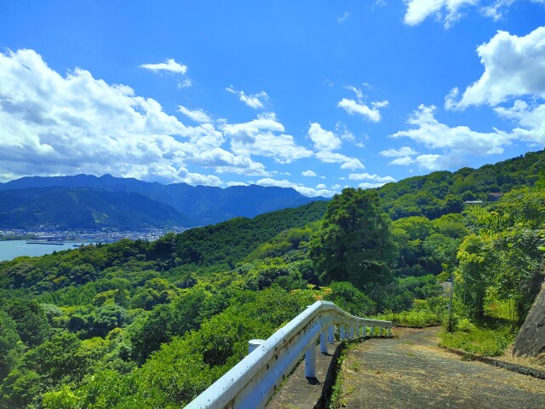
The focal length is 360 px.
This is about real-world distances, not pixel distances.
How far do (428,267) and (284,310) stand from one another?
53433 millimetres

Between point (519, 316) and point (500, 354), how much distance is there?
3.78m

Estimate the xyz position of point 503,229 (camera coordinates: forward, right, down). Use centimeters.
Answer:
(1229, 783, 85)

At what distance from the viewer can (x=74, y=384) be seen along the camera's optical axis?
87.3ft

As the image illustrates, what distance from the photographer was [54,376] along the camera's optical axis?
29.0 m

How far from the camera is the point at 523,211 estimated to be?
12469mm

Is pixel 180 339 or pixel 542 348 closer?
pixel 542 348

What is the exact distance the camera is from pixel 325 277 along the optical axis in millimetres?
31609

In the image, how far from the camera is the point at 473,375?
5215 millimetres

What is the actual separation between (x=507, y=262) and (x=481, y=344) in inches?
94.0

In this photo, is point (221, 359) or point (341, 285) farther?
point (341, 285)

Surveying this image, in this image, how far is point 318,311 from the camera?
13.8ft

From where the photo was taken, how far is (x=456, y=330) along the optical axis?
11.7 m

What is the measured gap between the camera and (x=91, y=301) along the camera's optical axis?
72.3 m

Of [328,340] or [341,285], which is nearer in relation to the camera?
[328,340]

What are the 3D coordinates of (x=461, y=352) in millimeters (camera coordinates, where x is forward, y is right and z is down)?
(8539, 4460, 3478)

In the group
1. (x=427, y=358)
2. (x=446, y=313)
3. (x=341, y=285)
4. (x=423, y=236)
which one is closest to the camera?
(x=427, y=358)

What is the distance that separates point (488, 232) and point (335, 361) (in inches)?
416

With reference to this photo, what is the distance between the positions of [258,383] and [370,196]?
106ft

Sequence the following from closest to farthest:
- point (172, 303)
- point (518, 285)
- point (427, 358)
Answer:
point (427, 358)
point (518, 285)
point (172, 303)

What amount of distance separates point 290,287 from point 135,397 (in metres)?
26.3

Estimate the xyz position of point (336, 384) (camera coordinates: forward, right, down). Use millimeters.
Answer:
(3848, 682, 1910)

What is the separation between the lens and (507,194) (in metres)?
15.4
